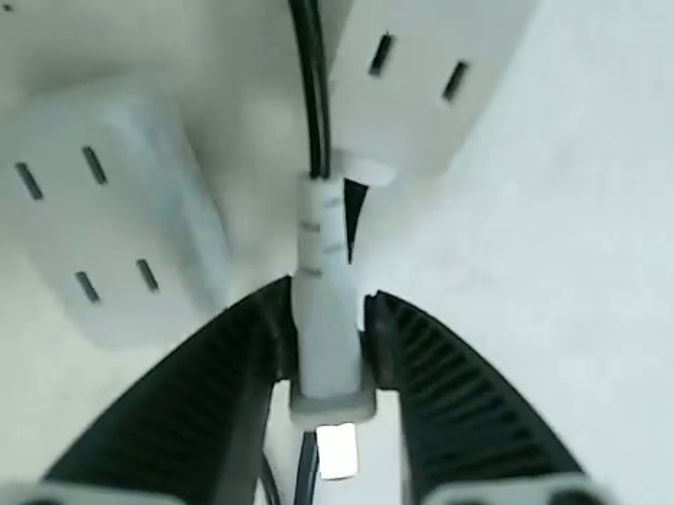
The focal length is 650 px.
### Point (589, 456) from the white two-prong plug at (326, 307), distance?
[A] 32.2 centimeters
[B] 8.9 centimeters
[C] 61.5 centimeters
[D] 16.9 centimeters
B

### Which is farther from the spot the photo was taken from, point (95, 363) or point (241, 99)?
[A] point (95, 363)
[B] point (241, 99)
A

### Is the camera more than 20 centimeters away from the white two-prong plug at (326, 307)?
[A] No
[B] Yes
A

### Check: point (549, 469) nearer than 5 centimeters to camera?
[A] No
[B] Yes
A

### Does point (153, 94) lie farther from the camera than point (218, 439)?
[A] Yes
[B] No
A

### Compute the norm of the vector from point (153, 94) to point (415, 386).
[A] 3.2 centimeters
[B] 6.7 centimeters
B

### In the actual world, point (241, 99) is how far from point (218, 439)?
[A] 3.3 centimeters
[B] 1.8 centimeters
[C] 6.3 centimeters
C

